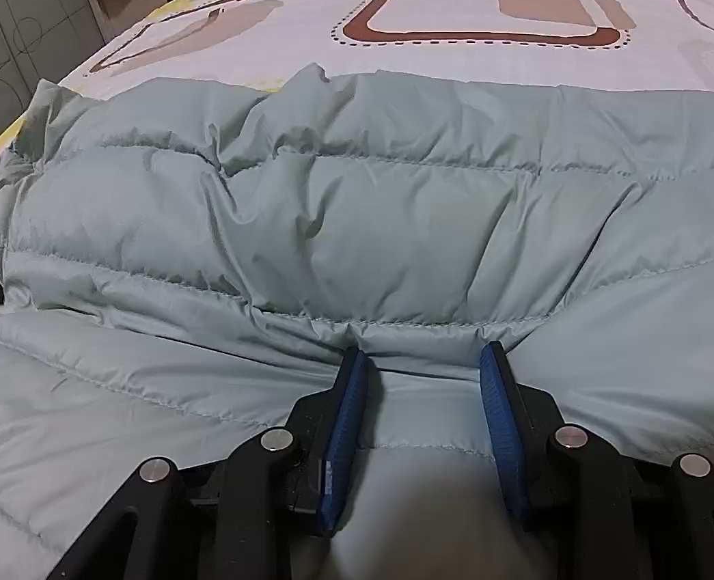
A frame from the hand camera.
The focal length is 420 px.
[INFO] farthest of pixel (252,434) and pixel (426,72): pixel (426,72)
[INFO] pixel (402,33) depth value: 285 millimeters
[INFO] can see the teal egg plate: no
